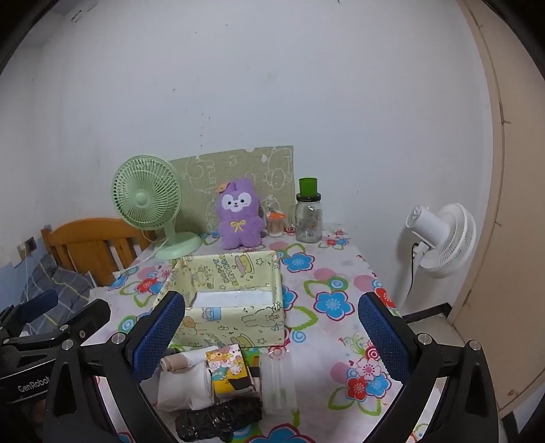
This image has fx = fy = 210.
Query: Tell me how far into the scene the point at (202, 180) sits, measured from the camera. A rough figure will do.
Result: 0.68 m
Query: What's the depth of the point at (94, 178) in this frame? A rough figure will do.
Result: 0.64 m
Query: Which is closer to where the photo was taken from, the point at (204, 308) or the point at (229, 194)?
Result: the point at (204, 308)
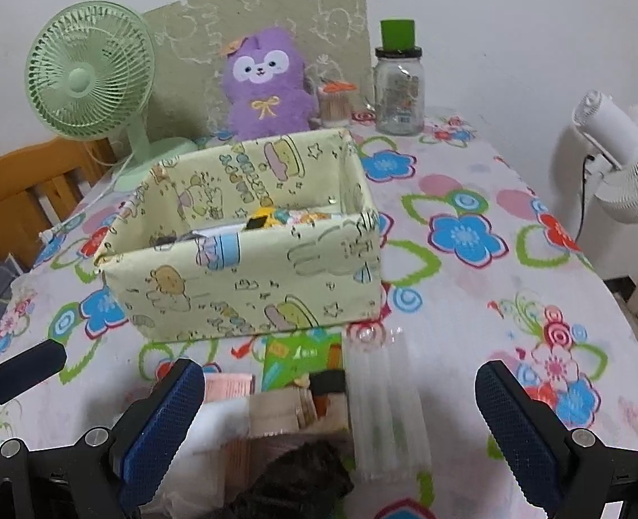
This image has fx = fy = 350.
Query: Tell me how far into the scene the point at (118, 333) sits, measured from the camera. A rough figure will do.
Result: 0.28 m
Query: What's the depth of the point at (612, 206) in this frame? A rough figure will do.
Result: 0.49 m
Query: Which is closer to where the photo was taken from, the point at (91, 154) or the point at (84, 467)?
Result: the point at (84, 467)
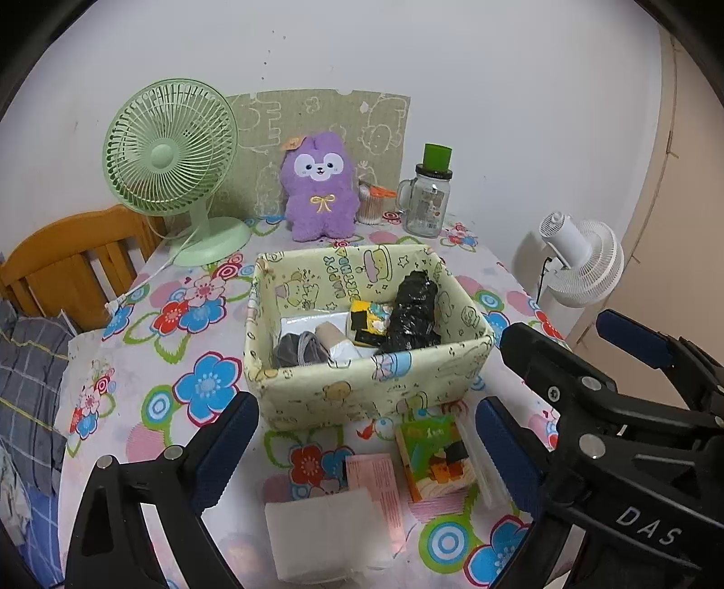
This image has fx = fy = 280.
Query: Tell me how far into the scene the point at (353, 337) sits, measured from the camera. A rough figure will do.
Result: 0.30 m
Query: What's the depth of the point at (313, 118) in this frame? A rough figure will do.
Result: 0.45 m
Query: Which is closer to where the photo was taken from, the point at (579, 210) or the point at (290, 160)?
Result: the point at (290, 160)
